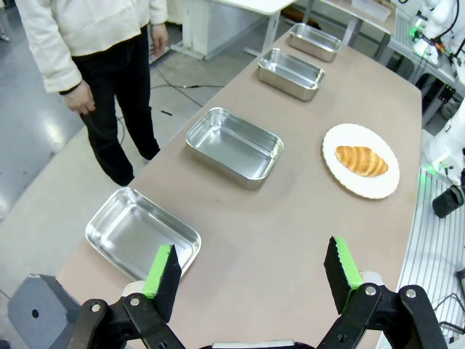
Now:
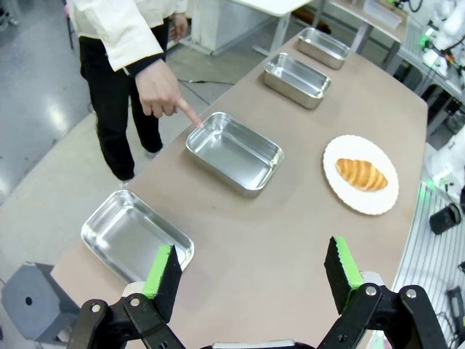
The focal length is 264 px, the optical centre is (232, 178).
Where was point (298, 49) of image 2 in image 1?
[290, 44]
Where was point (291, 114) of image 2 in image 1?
[288, 107]
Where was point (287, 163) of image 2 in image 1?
[287, 153]
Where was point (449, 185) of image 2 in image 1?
[449, 168]
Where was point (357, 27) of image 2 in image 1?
[346, 23]
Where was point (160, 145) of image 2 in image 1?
[158, 150]
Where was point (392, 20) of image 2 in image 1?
[381, 13]
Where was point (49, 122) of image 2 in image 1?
[46, 135]
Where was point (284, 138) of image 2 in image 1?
[283, 129]
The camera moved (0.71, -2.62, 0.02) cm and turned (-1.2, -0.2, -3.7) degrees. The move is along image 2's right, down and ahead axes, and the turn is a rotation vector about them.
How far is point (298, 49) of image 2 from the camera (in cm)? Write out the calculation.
Same point in image 1: (290, 44)
Lens distortion: too large to triangulate
Depth by eye ≈ 83.0 cm
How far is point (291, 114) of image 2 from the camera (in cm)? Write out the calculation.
Same point in image 1: (288, 107)
Lens distortion: small
Without the rotation = (288, 107) rotated by (1.2, 0.2, 3.7) degrees = (294, 105)
Shift in y = 105 - 114 = -9 px, too small to triangulate
Depth by eye ≈ 68.0 cm
